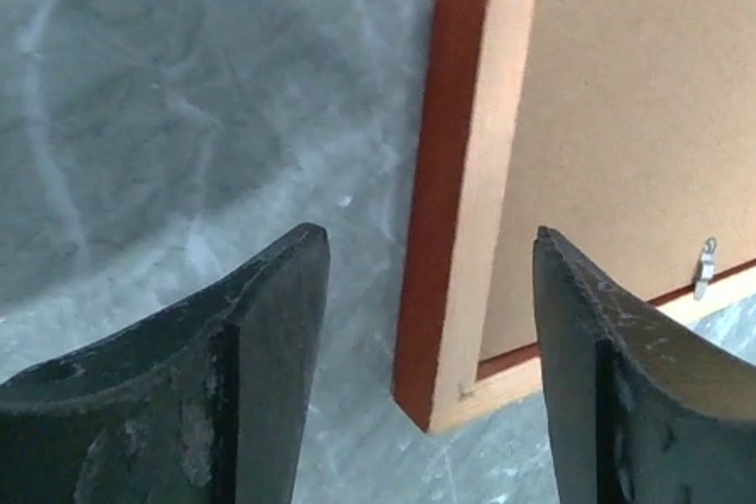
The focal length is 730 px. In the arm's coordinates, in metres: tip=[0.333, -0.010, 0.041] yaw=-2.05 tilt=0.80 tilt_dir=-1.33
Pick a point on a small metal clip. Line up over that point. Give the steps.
Small metal clip: at (711, 244)
Going straight down, the gripper lands at: (345, 176)
Gap right in the image ≈ 0.143 m
Gap up in the image ≈ -0.063 m
Image right, in the arm's axes = (cos(yaw), sin(yaw)) = (cos(-2.05), sin(-2.05)) = (-0.461, -0.887)
Image up, in the arm's axes = (-sin(yaw), cos(yaw)) = (0.887, -0.461)
Move = gap right × image right + gap up × image up = 0.143 × (-0.461, -0.887) + (-0.063) × (0.887, -0.461) = (-0.122, -0.098) m
Goal = tip + move = (0.333, -0.010) + (-0.122, -0.098) = (0.211, -0.108) m
Length of the move = √((-0.122)² + (-0.098)²) = 0.156 m
Lined up to begin with (within 0.02 m)? 0.156 ≥ 0.02, so no
